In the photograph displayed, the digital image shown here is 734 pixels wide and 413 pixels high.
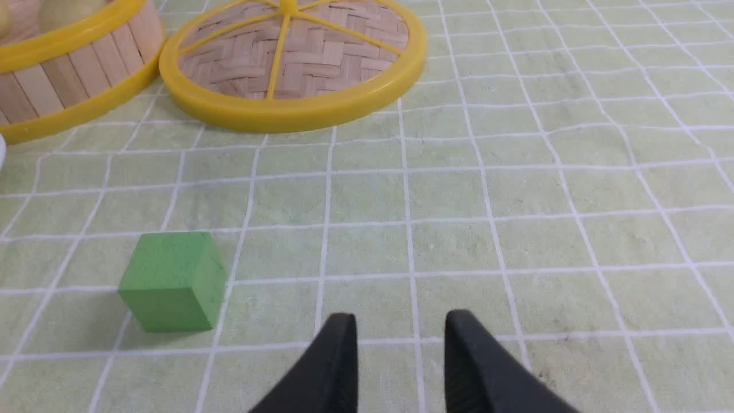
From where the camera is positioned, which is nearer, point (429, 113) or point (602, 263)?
point (602, 263)

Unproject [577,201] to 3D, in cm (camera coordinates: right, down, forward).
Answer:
(11.7, -0.9, 30.6)

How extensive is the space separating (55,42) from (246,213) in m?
0.188

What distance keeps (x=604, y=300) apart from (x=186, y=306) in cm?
20.1

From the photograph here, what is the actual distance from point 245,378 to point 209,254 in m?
0.061

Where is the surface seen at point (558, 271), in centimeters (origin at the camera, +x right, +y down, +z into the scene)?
(9.4, 2.8, 27.1)

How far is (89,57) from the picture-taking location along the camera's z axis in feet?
1.239

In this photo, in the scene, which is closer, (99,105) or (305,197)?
(305,197)

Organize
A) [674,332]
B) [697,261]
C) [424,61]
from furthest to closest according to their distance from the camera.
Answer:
[424,61], [697,261], [674,332]

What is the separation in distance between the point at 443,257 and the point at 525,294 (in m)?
0.047

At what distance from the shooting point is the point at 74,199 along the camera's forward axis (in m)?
0.333

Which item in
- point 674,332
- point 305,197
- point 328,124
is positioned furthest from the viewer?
point 328,124

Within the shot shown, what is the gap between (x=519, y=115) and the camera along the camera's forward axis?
0.371 meters

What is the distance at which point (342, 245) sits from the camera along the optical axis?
29.3cm

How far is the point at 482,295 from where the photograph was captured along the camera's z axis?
264 millimetres

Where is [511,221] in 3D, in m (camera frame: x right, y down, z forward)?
(0.076, 0.003, 0.298)

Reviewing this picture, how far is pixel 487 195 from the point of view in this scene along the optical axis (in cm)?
31.4

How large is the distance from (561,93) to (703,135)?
97 millimetres

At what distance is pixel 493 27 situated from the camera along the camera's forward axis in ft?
1.556

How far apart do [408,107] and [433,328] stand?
7.48 inches

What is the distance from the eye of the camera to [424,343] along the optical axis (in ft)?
0.806

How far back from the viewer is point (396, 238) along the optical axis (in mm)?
295

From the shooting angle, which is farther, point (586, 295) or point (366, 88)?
point (366, 88)
